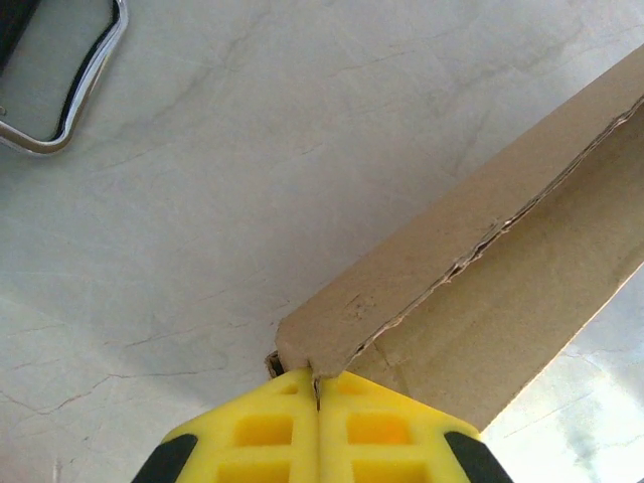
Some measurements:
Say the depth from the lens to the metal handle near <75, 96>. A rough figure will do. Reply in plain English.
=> About 0.20 m.
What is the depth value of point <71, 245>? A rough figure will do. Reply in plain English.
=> Roughly 0.21 m.
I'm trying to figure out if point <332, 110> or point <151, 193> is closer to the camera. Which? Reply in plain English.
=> Point <151, 193> sits closer.
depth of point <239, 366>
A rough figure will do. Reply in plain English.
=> Its depth is about 0.23 m.
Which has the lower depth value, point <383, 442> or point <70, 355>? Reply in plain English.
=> Point <383, 442>.
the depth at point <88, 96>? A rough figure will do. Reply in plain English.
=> It's 0.21 m away.
